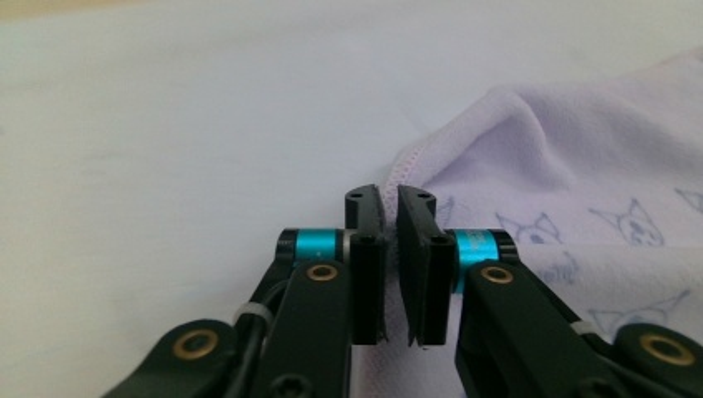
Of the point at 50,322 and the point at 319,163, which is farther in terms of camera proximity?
the point at 319,163

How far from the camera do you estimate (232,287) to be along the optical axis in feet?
0.431

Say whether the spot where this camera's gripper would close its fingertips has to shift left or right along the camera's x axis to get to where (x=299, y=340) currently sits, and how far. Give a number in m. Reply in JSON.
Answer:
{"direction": "left", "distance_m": 0.018}

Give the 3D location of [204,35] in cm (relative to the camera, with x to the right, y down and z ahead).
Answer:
(-8.9, -9.8, 21.5)

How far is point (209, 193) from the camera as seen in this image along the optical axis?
0.503 ft

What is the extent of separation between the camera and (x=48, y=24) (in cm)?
21.0

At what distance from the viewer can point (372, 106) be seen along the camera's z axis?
0.191 metres

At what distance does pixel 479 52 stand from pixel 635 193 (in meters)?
0.119

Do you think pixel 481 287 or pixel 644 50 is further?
pixel 644 50

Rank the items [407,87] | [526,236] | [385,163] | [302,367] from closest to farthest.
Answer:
[302,367]
[526,236]
[385,163]
[407,87]

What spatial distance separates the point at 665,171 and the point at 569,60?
0.093m

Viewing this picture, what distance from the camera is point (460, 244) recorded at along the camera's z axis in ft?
0.277

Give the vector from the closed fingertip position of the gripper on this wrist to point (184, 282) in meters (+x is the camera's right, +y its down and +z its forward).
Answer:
(-0.071, 0.023, 0.018)

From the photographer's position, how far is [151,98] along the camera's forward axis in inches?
7.18

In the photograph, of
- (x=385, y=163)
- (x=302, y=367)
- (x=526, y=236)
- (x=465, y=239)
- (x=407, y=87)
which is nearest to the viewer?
(x=302, y=367)

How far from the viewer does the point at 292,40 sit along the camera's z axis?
8.60 inches

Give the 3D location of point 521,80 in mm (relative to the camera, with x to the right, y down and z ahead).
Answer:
(101, -71, 214)

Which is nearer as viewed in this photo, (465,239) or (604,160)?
(465,239)

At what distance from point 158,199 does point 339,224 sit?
7.6 cm

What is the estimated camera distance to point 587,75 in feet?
0.730

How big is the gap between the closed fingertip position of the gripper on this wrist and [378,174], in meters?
0.056

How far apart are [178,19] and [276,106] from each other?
102mm

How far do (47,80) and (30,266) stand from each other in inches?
4.28

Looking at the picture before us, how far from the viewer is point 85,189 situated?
0.491 feet

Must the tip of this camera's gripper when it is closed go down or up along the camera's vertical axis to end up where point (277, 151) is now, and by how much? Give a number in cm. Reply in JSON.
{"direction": "up", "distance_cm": 3.0}

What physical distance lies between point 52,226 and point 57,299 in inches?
1.26

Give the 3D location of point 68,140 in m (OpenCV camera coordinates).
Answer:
(-0.130, -0.027, 0.164)
